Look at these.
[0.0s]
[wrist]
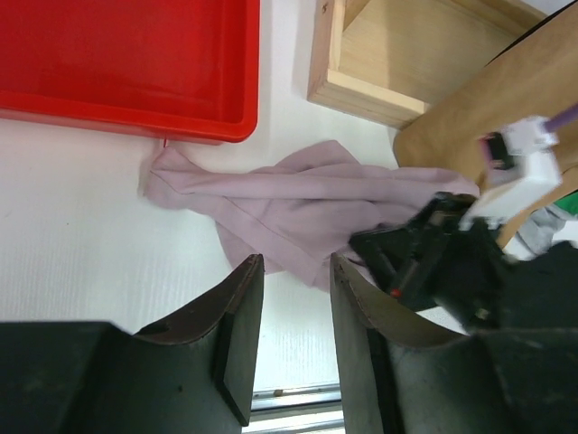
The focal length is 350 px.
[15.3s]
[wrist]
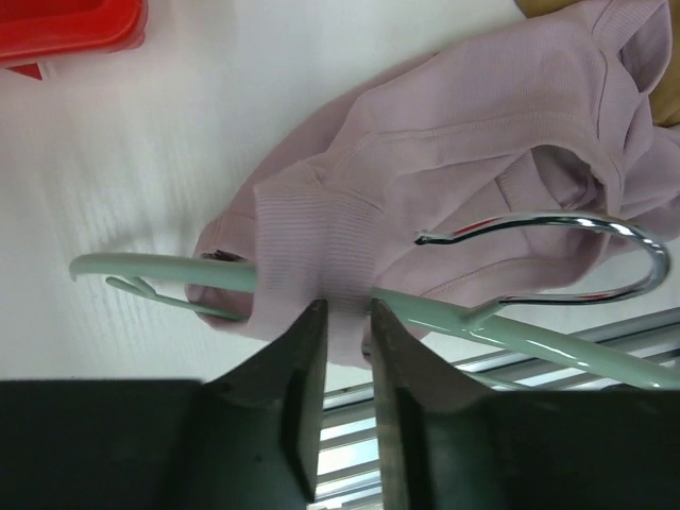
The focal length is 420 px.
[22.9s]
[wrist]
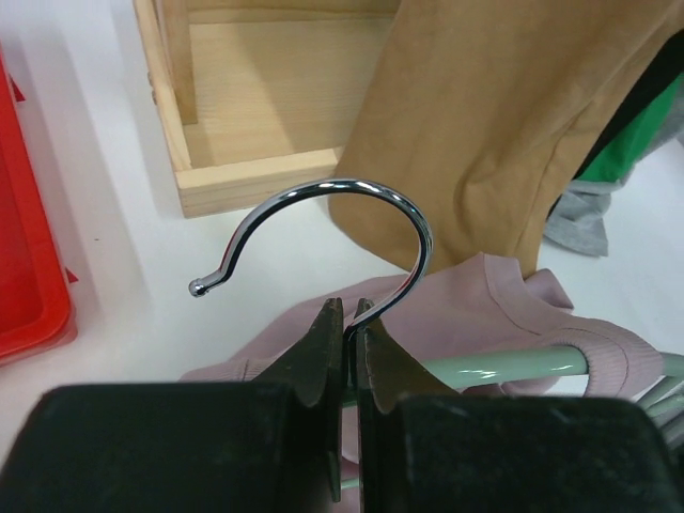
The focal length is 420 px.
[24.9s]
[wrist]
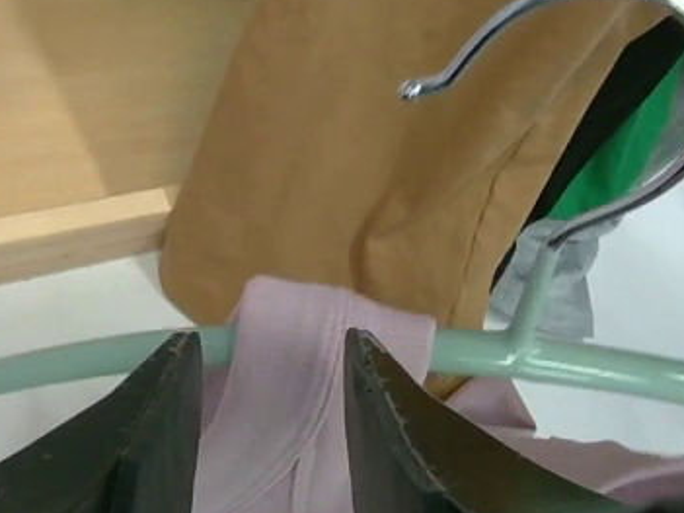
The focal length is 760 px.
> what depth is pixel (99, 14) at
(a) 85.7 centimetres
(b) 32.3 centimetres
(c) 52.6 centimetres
(c)
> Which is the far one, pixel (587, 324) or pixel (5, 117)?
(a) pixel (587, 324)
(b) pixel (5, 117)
(a)
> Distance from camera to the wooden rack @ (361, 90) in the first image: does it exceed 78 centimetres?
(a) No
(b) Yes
(a)
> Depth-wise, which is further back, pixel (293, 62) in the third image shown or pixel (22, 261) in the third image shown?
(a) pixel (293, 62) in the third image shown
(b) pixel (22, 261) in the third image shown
(a)
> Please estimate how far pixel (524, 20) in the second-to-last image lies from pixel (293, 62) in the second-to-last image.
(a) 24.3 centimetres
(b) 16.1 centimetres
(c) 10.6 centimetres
(a)
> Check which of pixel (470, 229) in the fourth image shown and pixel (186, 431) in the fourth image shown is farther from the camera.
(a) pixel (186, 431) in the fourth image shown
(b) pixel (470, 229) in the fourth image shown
(b)
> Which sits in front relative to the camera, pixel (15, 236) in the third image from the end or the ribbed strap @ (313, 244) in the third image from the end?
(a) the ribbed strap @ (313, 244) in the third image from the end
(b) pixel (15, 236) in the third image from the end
(a)
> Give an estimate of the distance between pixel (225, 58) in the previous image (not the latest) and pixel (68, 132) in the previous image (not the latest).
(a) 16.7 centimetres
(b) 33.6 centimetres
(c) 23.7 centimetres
(a)
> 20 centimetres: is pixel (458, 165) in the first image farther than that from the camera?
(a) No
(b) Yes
(b)
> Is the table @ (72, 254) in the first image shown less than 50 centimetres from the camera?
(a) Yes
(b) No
(a)
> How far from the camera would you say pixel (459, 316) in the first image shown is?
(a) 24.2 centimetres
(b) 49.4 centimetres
(a)
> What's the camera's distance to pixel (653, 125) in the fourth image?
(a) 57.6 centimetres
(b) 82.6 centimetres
(a)
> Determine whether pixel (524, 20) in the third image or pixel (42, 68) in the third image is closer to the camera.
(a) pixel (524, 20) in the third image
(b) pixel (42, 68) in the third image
(a)
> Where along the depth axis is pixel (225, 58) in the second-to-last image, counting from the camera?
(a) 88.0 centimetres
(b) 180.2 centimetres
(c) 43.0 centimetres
(c)
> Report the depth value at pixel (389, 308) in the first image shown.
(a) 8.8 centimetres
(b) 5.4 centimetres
(a)
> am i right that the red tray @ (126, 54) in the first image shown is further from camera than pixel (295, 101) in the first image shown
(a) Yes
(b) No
(b)
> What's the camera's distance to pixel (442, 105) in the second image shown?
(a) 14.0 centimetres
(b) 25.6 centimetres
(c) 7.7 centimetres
(b)
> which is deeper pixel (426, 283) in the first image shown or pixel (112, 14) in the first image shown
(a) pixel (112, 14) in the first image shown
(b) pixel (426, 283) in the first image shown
(a)
